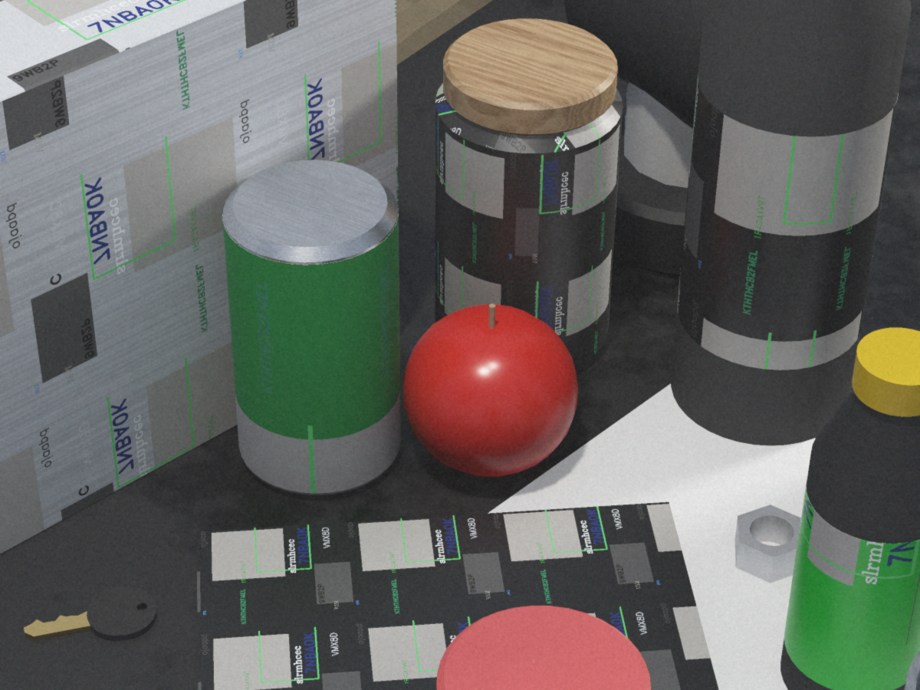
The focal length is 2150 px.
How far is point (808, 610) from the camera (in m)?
0.75
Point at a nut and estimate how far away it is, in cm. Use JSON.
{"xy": [763, 554], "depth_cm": 81.4}
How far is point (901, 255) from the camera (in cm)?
99.2
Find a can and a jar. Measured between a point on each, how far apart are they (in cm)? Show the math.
Can: at (314, 325), depth ≈ 80.1 cm
Jar: at (529, 176), depth ≈ 84.7 cm
Gap in the image plane ≈ 10.1 cm
Depth gap = 84.7 - 80.1 = 4.6 cm
Distance = √(gap in the image plane² + depth gap²) = √(10.1² + 4.6²) = 11.1 cm
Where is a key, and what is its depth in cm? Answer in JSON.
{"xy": [105, 616], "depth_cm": 80.1}
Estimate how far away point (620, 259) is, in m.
0.98
